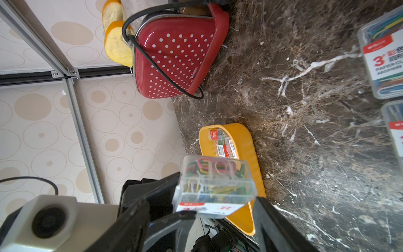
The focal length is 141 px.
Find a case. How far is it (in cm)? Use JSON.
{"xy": [213, 185], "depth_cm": 9.2}
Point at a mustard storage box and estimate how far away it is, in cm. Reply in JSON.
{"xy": [246, 139], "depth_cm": 30.5}
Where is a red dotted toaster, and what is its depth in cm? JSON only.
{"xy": [178, 58], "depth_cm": 31.0}
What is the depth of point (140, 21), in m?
0.242
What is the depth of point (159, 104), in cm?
78.9
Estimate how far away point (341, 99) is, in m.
0.179
